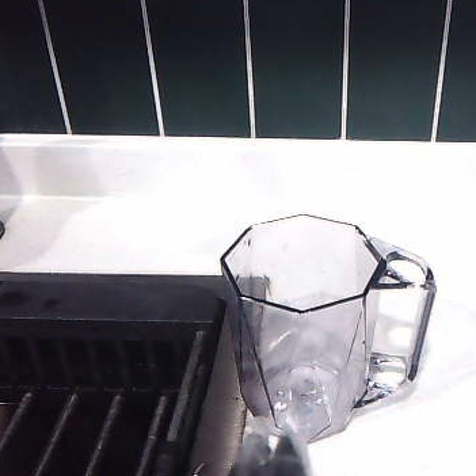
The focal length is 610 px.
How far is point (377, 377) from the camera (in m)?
0.38
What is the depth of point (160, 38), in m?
0.48
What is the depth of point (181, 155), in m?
0.52
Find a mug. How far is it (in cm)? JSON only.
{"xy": [296, 270], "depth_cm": 34.9}
